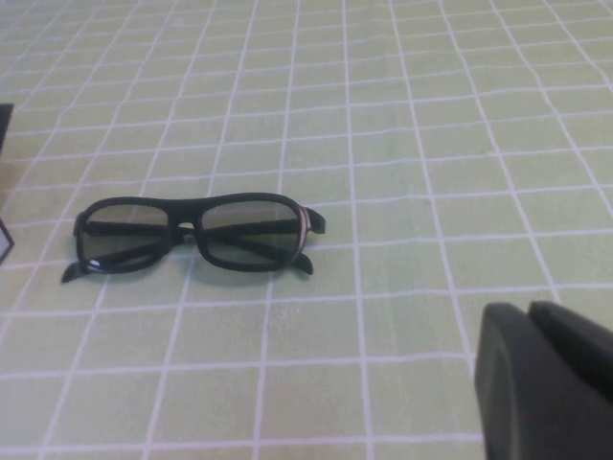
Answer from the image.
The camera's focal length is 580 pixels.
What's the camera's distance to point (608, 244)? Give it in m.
0.330
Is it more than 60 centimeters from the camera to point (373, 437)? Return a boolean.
False
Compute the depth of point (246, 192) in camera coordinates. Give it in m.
0.407
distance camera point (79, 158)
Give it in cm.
46.1
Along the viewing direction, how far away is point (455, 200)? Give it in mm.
376
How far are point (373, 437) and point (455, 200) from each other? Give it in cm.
17.6
